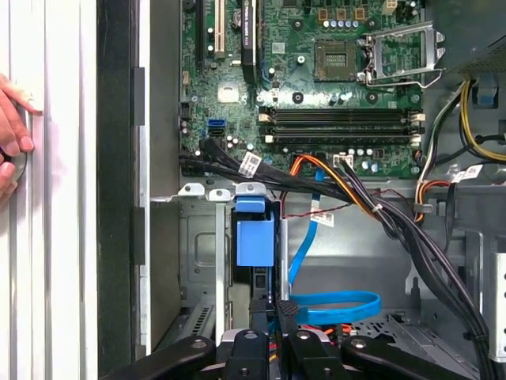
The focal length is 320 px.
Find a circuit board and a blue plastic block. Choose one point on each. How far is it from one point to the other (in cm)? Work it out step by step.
Circuit board: at (311, 59), depth ~ 32.1 cm
Blue plastic block: at (255, 233), depth ~ 18.1 cm
Offset across the image ~ 17.1 cm
Depth offset = 32.1 - 18.1 = 14.0 cm
Distance = sqrt(offset across the image**2 + depth offset**2) = sqrt(17.1**2 + 14.0**2) = 22.1 cm
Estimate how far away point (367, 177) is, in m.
0.325
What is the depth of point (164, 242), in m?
0.277
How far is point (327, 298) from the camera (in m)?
0.222
